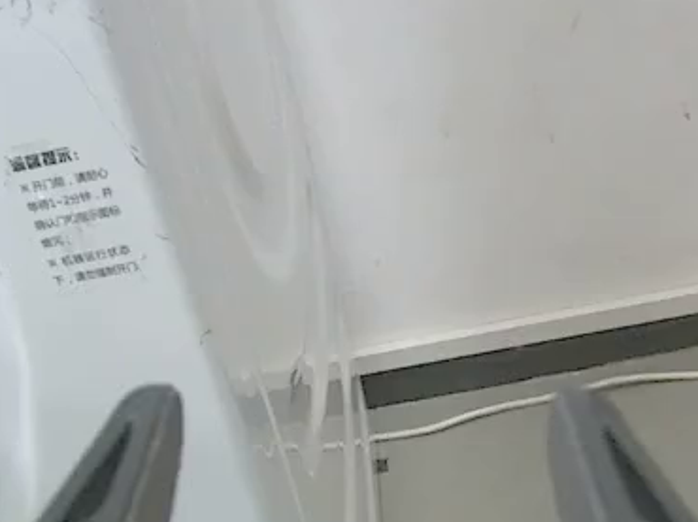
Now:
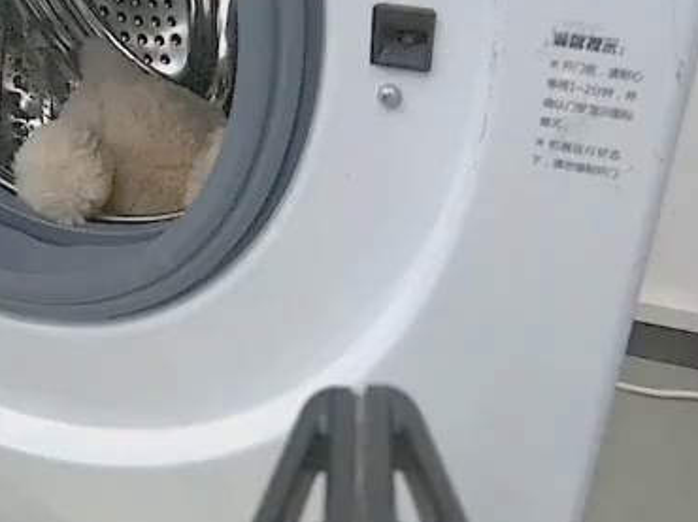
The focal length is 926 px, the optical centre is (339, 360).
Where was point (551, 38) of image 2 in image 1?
[10, 166]
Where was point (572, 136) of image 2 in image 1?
[78, 247]
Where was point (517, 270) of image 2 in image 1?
[103, 387]
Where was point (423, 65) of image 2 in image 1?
out of view
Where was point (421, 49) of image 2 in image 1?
out of view
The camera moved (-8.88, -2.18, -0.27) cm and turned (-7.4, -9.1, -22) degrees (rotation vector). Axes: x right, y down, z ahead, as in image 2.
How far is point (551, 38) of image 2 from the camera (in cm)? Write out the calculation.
Match in image 1: (10, 166)
Lens distortion: small
Without the rotation = (10, 166) rotated by (7.4, 9.1, 22) degrees = (273, -35)
Disparity in x = 273 − 551 = -278 px
Pixels from centre = 273 − 339 = -66 px
Depth = (focal length × move right − pixels from centre × move ahead) / disparity = (926 × (-8.88) − (-66) × (-0.27)) / (-278) = (-8222.88 − 17.82) / (-278) = -8240.7 / (-278) = 29.6 cm
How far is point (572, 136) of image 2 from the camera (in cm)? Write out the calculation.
Match in image 1: (78, 247)
Lens distortion: small
Without the rotation = (78, 247) rotated by (7.4, 9.1, 22) degrees = (306, 67)
Disparity in x = 306 − 572 = -266 px
Pixels from centre = 306 − 339 = -33 px
Depth = (focal length × move right − pixels from centre × move ahead) / disparity = (926 × (-8.88) − (-33) × (-0.27)) / (-266) = (-8222.88 − 8.91) / (-266) = -8231.79 / (-266) = 30.9 cm
